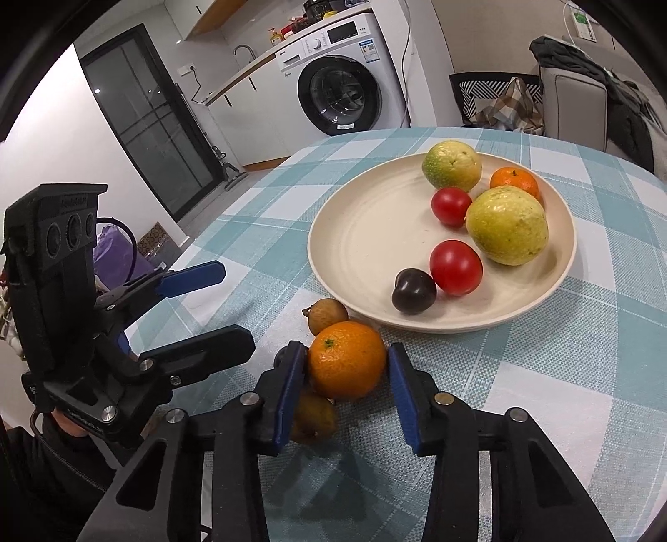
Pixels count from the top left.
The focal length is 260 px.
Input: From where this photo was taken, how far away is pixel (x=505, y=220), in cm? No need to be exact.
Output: 11 cm
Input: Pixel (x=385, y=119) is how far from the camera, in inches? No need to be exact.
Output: 39 in
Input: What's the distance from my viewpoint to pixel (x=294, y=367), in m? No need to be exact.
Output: 0.10 m
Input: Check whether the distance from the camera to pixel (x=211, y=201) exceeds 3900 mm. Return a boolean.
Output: false
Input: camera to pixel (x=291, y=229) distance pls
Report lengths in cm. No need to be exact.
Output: 26 cm
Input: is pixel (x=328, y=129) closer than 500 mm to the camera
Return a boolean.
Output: false
